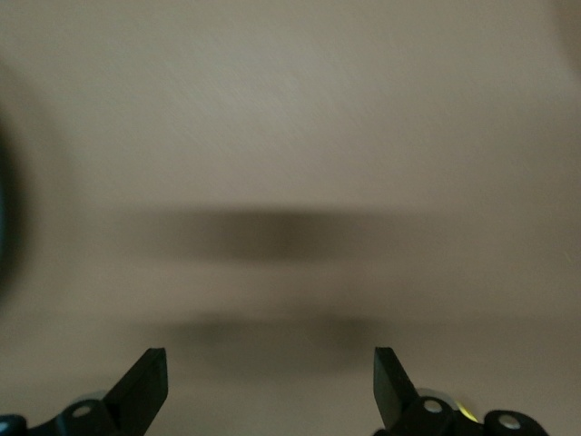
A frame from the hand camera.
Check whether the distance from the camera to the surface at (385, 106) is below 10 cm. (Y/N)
N

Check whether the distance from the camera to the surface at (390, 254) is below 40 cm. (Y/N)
Y

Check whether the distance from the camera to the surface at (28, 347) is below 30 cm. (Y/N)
Y

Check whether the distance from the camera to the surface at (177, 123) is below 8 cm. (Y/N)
N

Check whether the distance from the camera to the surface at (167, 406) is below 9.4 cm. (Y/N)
N

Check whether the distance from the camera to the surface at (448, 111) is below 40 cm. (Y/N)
Y

